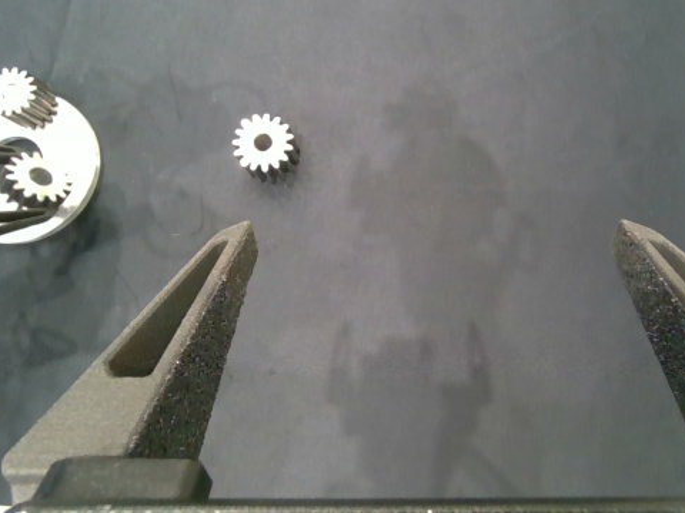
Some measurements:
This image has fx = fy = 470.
Less than 0.21 m between the lens and the plate located at [69, 204]?
nope

Less than 0.8 m between the lens and the larger gear located at [264, 144]?
yep

Less than 0.2 m between the lens and the surface at [493, 173]?
nope

Less than 0.6 m between the lens and the surface at [517, 114]?
yep

Less than 0.2 m between the lens and the surface at [523, 327]?
nope

